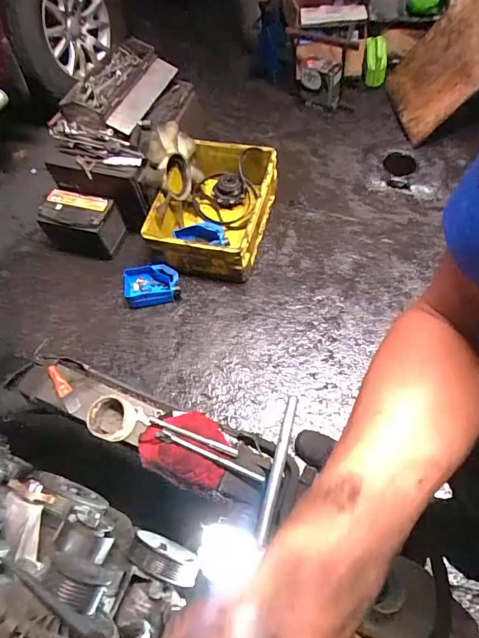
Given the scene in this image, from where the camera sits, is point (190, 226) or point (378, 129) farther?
point (378, 129)

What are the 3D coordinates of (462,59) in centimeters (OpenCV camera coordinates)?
(98.5, -114.5, 186.5)

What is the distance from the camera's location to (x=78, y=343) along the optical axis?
1.515 m

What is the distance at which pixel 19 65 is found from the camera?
1.714m

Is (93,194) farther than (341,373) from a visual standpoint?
Yes

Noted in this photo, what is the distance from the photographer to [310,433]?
1.330 meters

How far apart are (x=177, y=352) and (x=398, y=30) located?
2129 mm

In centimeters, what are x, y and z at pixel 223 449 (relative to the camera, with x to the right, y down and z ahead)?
(-3.2, 26.4, 85.6)

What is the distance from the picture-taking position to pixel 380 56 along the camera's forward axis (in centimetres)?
227.4

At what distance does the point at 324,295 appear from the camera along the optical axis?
1.613 meters

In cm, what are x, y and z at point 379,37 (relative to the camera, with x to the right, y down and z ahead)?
(73.2, -147.6, 221.3)

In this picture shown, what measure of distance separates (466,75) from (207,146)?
1204mm

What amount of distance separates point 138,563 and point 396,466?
0.521m

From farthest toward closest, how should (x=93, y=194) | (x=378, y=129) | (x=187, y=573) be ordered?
(x=378, y=129) > (x=93, y=194) > (x=187, y=573)

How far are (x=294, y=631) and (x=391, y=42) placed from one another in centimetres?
277.1

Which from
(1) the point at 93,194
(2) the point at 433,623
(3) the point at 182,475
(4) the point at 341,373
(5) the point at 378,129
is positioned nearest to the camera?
(2) the point at 433,623

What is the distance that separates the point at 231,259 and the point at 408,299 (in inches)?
26.21

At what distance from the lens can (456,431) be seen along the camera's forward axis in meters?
0.279

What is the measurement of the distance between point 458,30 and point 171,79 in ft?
4.270

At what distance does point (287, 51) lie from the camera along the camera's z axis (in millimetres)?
2347

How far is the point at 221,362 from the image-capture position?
1.500 metres

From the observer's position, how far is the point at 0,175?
1.964m

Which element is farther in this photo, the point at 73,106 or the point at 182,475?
the point at 73,106
